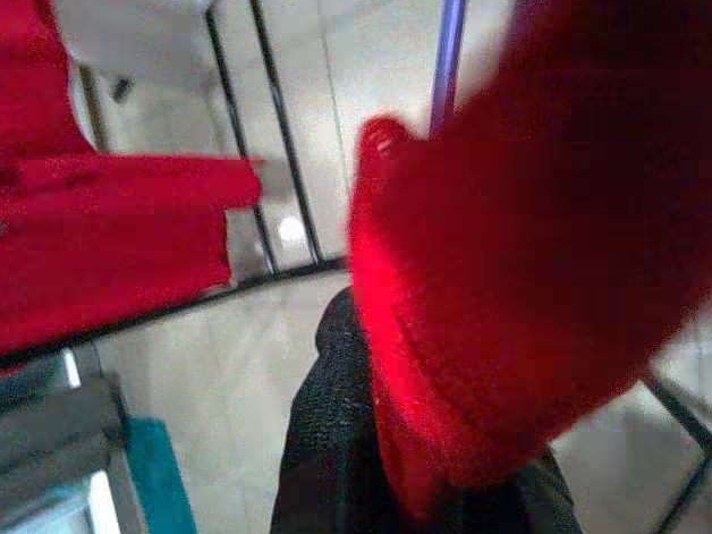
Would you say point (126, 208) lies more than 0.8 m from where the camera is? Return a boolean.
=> False
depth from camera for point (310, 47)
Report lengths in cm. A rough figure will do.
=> ~84 cm.
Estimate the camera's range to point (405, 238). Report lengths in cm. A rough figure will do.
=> ~5 cm.
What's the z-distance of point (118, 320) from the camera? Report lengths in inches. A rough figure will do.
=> ~28 in.
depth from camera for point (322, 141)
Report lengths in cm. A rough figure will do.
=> ~87 cm.
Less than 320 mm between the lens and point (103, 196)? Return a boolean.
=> False
